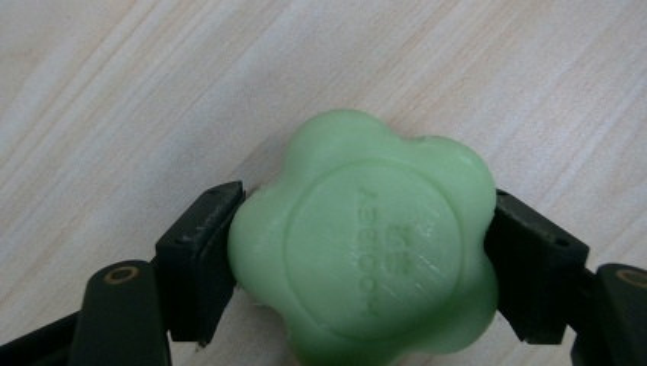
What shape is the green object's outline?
Flower-like, with rounded lobes
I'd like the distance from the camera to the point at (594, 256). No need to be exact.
106 mm
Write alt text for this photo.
A black gripper holds a green, flower-shaped object over a light wood-grain surface.
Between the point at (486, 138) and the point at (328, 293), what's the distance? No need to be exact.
75 mm
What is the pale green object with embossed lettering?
It looks like a bar of soap.
